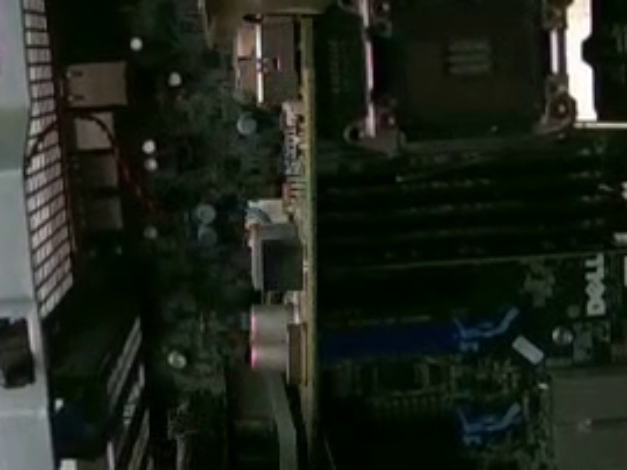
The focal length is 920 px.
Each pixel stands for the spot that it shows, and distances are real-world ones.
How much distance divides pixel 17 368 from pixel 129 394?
0.113 metres

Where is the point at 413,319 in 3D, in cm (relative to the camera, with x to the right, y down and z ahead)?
(4.2, 3.5, 40.1)

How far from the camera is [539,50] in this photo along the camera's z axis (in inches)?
14.97

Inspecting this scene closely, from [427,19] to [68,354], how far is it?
19.5 cm

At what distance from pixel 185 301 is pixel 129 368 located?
5.0 centimetres

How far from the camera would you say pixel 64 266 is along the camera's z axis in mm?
339

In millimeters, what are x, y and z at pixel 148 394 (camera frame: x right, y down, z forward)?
(-72, 68, 397)

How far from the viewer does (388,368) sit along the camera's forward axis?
1.338 ft

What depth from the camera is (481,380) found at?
0.410 meters

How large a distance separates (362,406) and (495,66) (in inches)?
6.14

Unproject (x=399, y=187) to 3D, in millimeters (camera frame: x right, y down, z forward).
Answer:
(35, -21, 389)

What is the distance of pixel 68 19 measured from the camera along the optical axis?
14.06 inches

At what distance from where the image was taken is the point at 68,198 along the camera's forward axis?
350 millimetres

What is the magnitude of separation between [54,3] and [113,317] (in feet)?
0.408

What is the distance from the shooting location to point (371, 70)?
37.6cm

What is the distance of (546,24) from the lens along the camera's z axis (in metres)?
0.378

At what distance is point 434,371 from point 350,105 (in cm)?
12.0

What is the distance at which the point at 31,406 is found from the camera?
24.7cm
